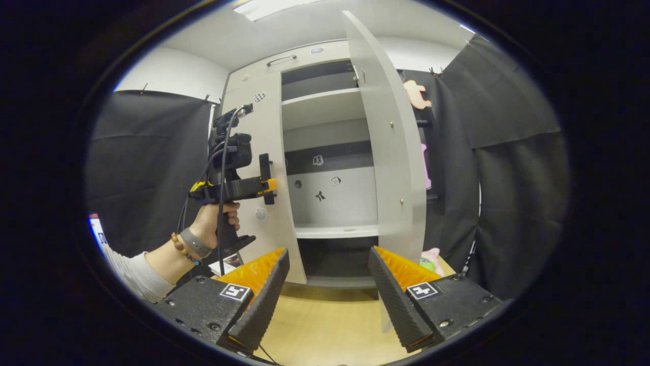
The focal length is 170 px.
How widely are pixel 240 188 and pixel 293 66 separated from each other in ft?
1.471

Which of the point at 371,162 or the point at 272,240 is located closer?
the point at 272,240

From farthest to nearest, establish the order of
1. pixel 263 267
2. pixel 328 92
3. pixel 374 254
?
1. pixel 328 92
2. pixel 374 254
3. pixel 263 267

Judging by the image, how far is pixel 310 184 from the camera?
2.085 ft

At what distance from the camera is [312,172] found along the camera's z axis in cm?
62.7

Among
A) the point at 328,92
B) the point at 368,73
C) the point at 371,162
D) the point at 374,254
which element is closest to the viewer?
the point at 374,254

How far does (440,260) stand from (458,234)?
0.388 m

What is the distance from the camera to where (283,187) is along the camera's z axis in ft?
1.327

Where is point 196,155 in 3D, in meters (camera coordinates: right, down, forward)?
(-0.899, -0.249, 0.842)

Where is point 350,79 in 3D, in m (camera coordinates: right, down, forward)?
(0.086, -0.440, 0.466)

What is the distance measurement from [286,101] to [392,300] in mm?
500

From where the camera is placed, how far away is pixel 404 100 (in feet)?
0.370

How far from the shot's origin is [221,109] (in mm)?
428

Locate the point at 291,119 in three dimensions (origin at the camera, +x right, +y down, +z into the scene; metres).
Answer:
(-0.123, -0.267, 0.518)

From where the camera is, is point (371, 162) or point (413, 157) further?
point (371, 162)

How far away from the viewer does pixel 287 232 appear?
0.422 m

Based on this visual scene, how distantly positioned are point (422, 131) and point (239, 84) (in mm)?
892

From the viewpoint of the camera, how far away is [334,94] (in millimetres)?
362

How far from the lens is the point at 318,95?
37.1cm

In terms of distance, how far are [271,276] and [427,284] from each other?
10.2 centimetres

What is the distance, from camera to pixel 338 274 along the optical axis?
1.680 feet

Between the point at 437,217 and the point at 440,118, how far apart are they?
643mm

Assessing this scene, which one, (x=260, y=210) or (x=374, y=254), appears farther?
(x=260, y=210)
